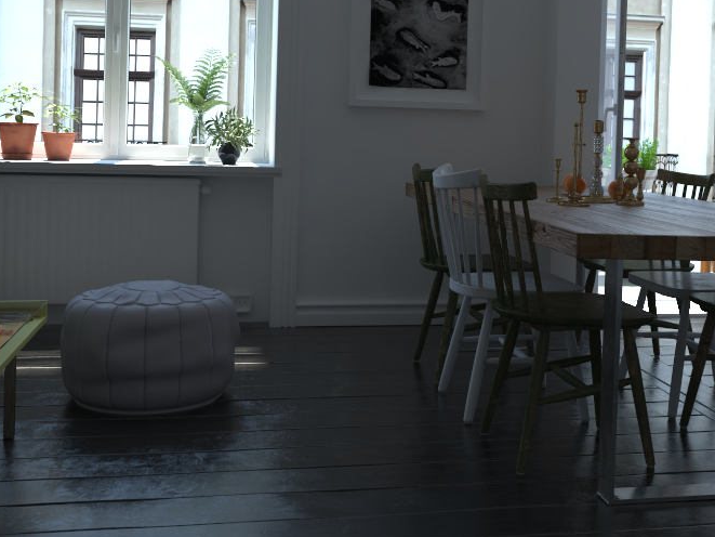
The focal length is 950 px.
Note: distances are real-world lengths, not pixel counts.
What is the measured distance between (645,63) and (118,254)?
10687mm

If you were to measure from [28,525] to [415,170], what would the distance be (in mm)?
1935

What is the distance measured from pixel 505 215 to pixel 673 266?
1223mm

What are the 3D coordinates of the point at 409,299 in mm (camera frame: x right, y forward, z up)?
(260, 4776, -150)

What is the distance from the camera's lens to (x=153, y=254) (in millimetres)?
4591

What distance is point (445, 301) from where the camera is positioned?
479 centimetres

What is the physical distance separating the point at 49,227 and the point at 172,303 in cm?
150

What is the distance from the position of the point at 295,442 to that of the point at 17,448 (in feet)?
2.63

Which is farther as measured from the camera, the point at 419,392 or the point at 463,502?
the point at 419,392

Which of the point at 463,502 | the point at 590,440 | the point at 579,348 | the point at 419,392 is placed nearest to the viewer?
the point at 463,502

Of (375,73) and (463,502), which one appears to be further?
(375,73)

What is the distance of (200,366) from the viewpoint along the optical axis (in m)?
3.28

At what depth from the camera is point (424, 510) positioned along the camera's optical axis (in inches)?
98.6

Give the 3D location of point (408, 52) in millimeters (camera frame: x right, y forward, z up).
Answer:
(248, 4596, 1058)

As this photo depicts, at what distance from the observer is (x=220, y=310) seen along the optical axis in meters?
3.36

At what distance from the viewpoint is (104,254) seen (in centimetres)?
456

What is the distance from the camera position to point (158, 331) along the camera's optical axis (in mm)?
3218

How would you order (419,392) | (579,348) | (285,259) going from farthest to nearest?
(285,259) → (579,348) → (419,392)

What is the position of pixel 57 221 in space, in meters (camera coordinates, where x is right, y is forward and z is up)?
(-1.38, 4.51, 0.22)

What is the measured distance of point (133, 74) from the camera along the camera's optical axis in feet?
16.1

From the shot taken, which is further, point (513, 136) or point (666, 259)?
point (513, 136)

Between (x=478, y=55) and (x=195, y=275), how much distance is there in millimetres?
1749

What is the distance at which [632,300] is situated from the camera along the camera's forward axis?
17.9ft
